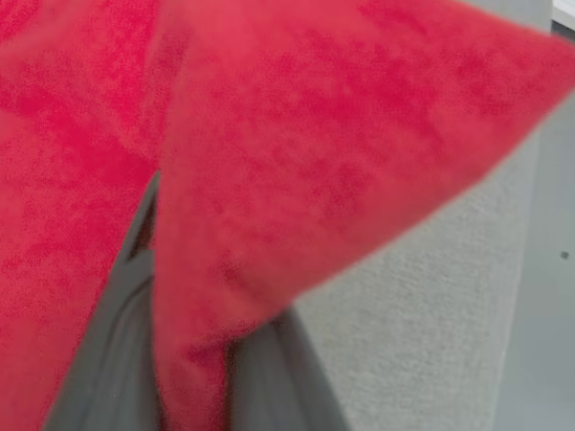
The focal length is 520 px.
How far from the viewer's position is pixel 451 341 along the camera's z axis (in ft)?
1.006

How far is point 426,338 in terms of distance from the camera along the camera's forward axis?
0.980 feet

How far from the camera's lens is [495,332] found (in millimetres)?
322

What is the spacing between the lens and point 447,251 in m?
0.306

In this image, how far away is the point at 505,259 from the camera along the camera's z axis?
32.7 cm

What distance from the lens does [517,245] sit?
330 mm

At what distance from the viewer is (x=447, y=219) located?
30.6 centimetres
